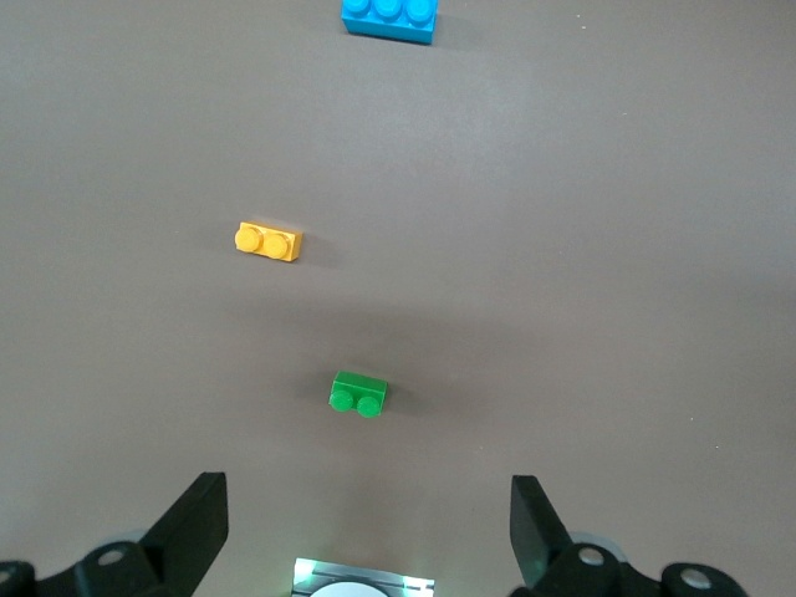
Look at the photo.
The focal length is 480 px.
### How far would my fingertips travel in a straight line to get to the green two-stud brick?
Approximately 405 mm

